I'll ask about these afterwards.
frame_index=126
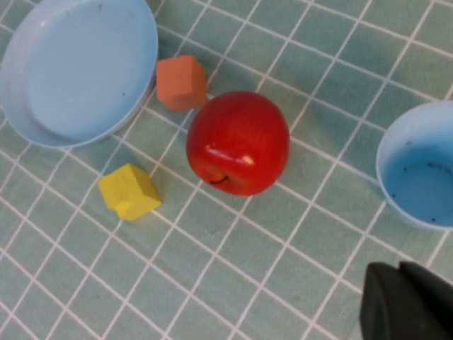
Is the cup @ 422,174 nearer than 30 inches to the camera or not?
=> yes
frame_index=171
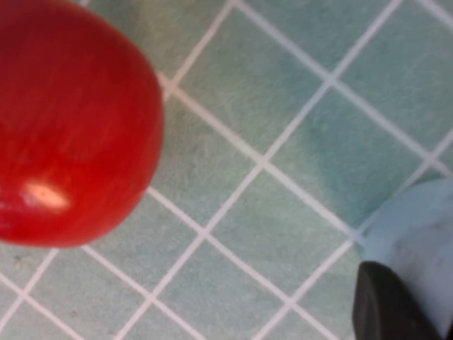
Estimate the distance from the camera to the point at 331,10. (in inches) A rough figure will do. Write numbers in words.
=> seven inches
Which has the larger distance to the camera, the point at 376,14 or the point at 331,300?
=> the point at 331,300
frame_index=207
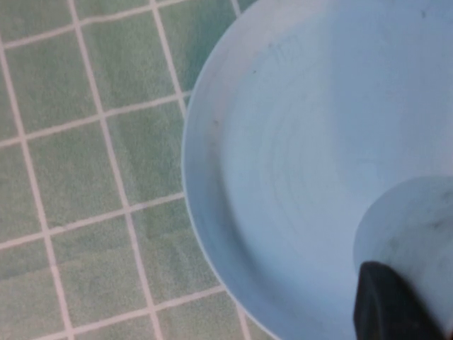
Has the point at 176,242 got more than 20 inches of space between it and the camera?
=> no
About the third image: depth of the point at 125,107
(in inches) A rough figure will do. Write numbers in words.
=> nine inches
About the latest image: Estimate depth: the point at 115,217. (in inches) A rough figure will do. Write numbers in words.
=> eight inches
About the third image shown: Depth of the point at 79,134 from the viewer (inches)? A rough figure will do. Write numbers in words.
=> nine inches
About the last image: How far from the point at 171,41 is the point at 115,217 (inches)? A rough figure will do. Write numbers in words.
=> four inches
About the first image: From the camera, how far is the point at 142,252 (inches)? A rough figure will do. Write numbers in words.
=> sixteen inches
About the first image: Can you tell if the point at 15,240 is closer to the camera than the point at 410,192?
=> no
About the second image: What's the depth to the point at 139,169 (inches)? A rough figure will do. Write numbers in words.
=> five inches
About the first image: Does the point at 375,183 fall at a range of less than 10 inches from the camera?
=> no
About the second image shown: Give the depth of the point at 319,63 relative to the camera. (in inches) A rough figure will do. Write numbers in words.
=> seven inches
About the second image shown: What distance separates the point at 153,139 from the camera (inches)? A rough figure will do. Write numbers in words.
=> six inches
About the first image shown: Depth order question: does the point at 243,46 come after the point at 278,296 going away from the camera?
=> yes
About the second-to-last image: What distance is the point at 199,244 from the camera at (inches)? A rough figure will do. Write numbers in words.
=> eight inches
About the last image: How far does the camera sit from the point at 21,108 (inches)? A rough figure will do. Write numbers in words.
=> nine inches
